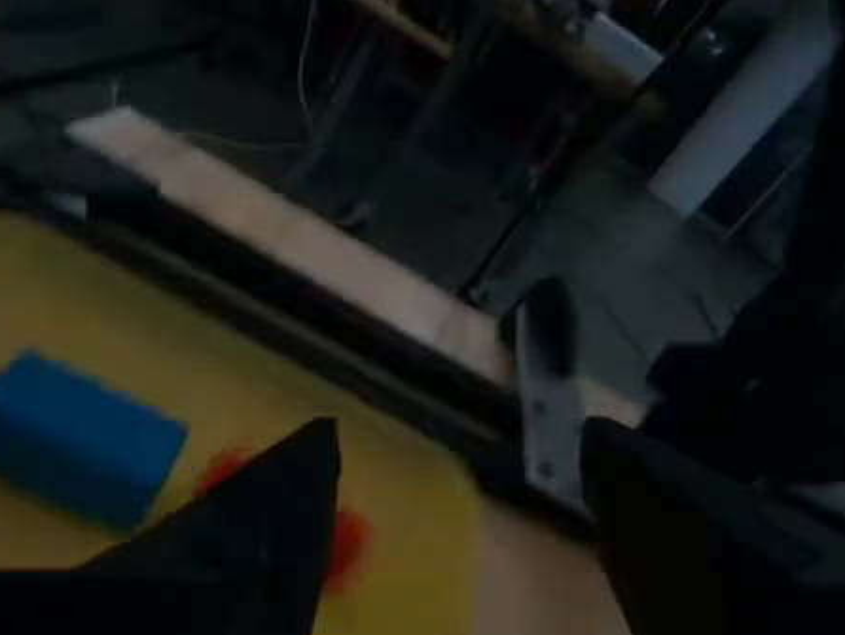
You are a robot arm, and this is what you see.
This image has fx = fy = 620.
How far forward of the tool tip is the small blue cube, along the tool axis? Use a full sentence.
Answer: Counting only the direction the gripper points, the small blue cube is ahead of the jaw tips by 6.4 cm.
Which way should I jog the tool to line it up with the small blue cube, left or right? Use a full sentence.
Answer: To line up with the small blue cube, the gripper must shift left.
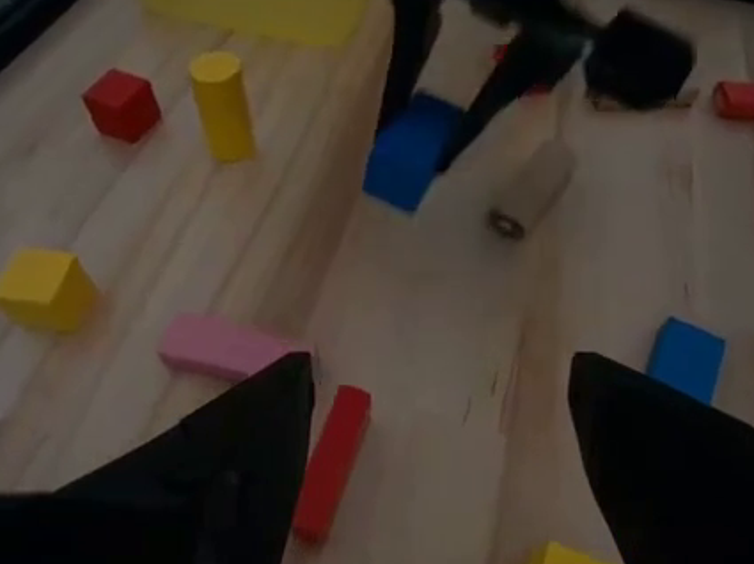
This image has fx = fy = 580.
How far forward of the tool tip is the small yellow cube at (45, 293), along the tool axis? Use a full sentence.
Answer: Counting only the direction the gripper points, the small yellow cube at (45, 293) is ahead of the jaw tips by 15.5 cm.
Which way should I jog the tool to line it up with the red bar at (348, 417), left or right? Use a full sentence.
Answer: To line up with the red bar at (348, 417), the gripper must shift left.
